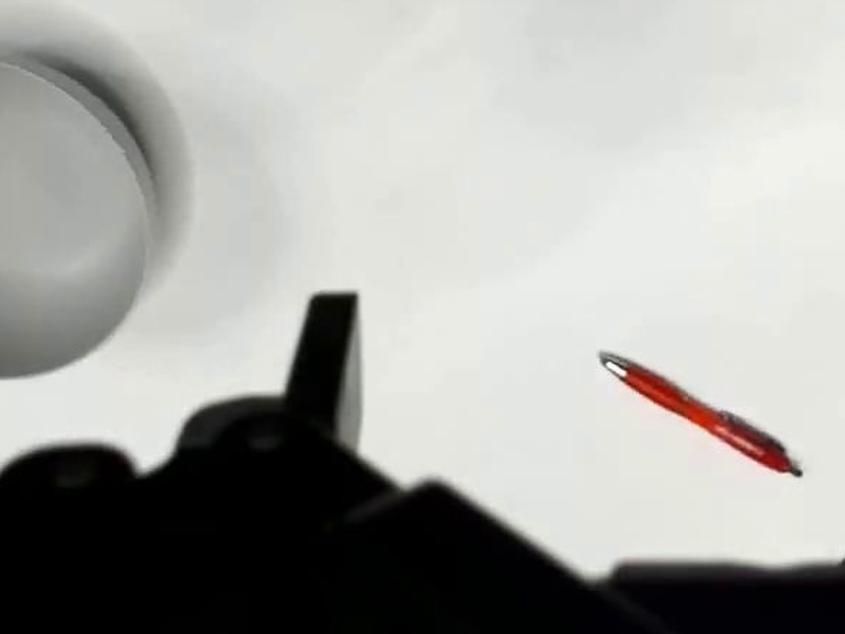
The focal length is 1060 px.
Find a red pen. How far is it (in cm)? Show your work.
Position in the image: (726, 424)
Opposite edges: (601, 353), (801, 470)
Size in the image = sqrt((801 - 601)^2 + (470 - 353)^2) = 232 px
Physical size: about 14.0 cm
Distance from the camera = focal length * physical size / size in the image = 1060 * 14.0 / 232 = 64.0 cm
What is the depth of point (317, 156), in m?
0.57
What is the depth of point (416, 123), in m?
0.56
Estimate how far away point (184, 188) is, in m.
0.58
